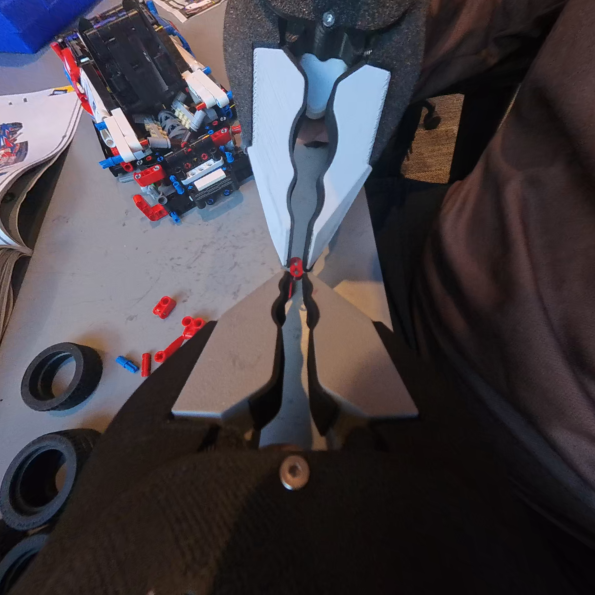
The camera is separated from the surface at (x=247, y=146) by 5 in.
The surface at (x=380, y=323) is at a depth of 4 in.
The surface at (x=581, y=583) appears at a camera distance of 7 in.
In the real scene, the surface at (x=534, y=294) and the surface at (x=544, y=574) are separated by 6 in, point to point.
